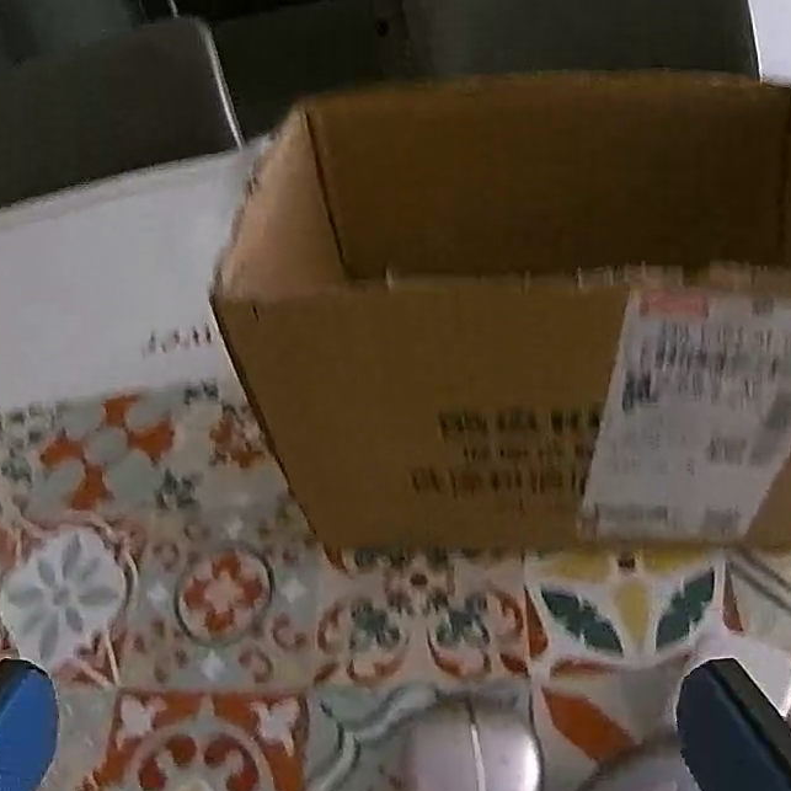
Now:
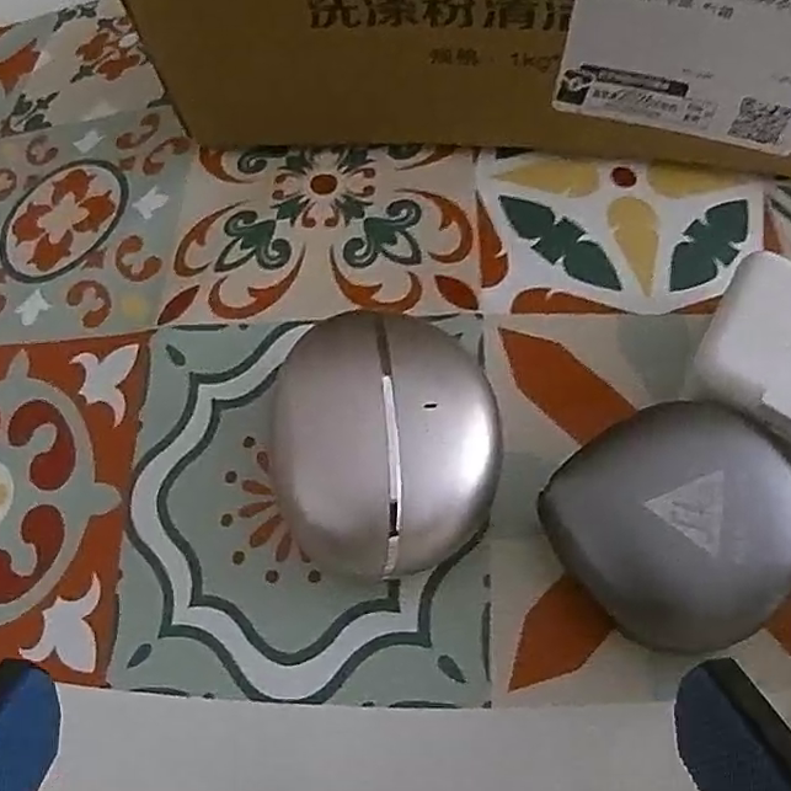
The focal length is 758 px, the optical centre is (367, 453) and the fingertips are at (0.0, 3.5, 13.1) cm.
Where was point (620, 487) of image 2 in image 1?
out of view
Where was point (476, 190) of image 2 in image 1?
[525, 584]
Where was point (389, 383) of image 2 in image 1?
[477, 739]
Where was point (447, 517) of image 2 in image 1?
out of view
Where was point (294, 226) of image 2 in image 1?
[401, 616]
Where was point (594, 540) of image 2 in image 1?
out of view
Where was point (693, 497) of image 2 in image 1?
out of view
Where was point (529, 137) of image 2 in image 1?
[560, 543]
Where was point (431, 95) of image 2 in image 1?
[492, 523]
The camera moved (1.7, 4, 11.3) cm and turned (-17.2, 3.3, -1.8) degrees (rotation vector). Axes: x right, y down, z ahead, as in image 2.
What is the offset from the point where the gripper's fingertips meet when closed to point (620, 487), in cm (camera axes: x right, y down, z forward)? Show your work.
Match in image 1: out of view, so can't triangulate
Estimated depth ~ 15.0 cm
Right of the camera ~ 5.2 cm
Down from the camera ~ 0.7 cm
Offset = (right, down, depth) - fingertips = (5.2, 0.7, 15.0) - (0.0, 3.5, 13.1) = (5.2, -2.8, 1.9) cm
Between the fingers? no
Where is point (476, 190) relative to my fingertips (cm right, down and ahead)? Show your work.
Match in image 1: (525, 584)
Lens distortion: too large to triangulate
Estimated depth ~ 21.8 cm
Right of the camera ~ 3.3 cm
Down from the camera ~ -8.0 cm
Offset = (right, down, depth) - fingertips = (3.3, -8.0, 21.8) - (0.0, 3.5, 13.1) = (3.3, -11.5, 8.7) cm
Between the fingers? no
